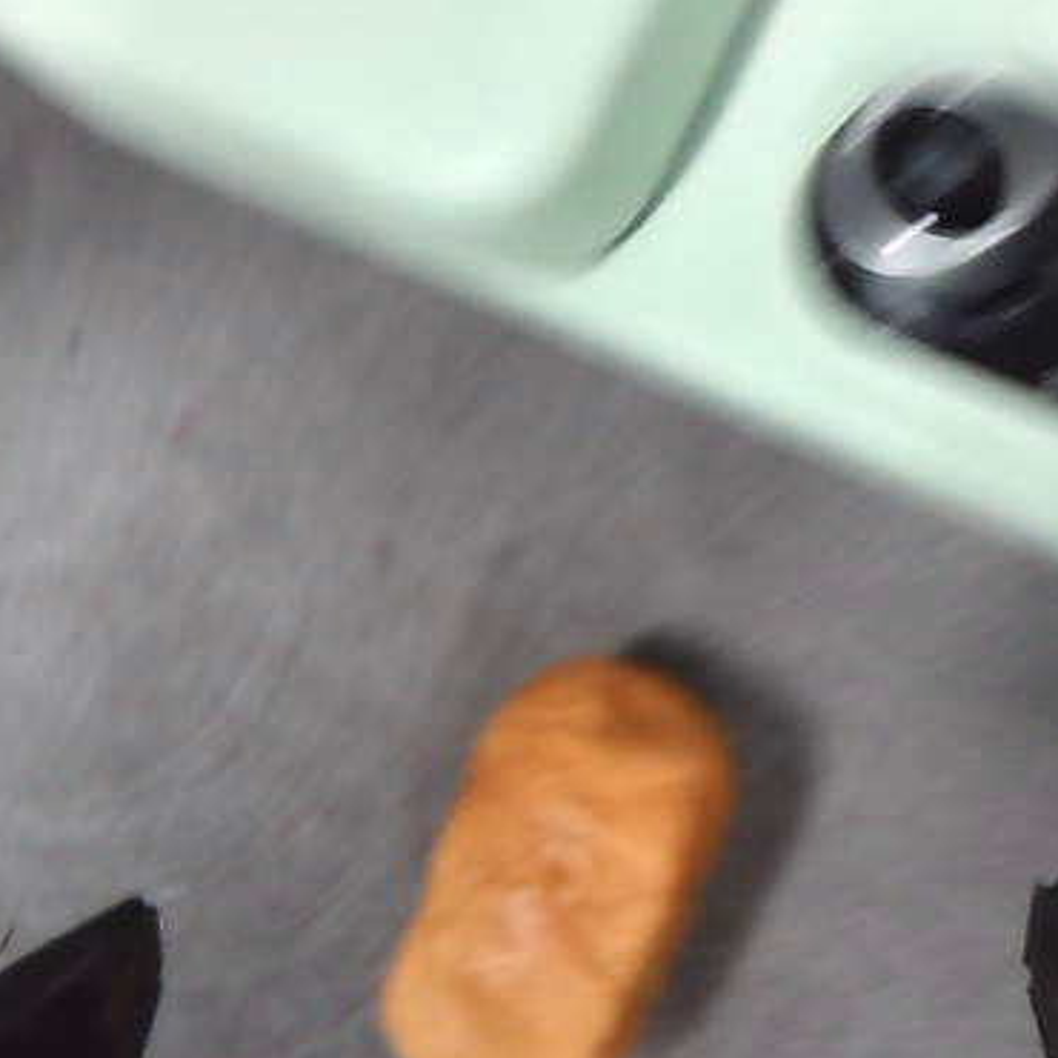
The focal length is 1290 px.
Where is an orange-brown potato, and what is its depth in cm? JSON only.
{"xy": [579, 839], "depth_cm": 24.2}
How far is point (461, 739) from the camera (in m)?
0.30
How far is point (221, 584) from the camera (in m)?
0.33
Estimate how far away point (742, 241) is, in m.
0.24
